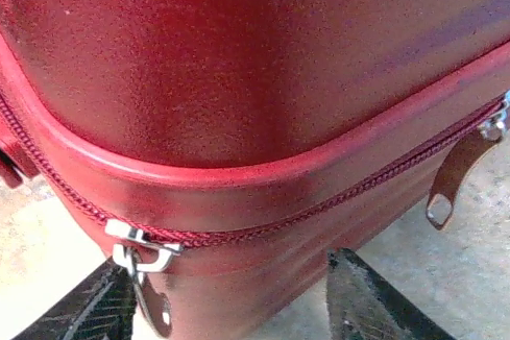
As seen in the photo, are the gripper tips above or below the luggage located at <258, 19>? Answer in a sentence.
In the photo, the gripper tips are below the luggage located at <258, 19>.
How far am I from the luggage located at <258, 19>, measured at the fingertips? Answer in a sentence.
The gap between the jaw tips and the luggage located at <258, 19> is about 6.6 centimetres.
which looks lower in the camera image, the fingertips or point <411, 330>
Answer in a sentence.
In the camera image, point <411, 330> appears lower than the fingertips.
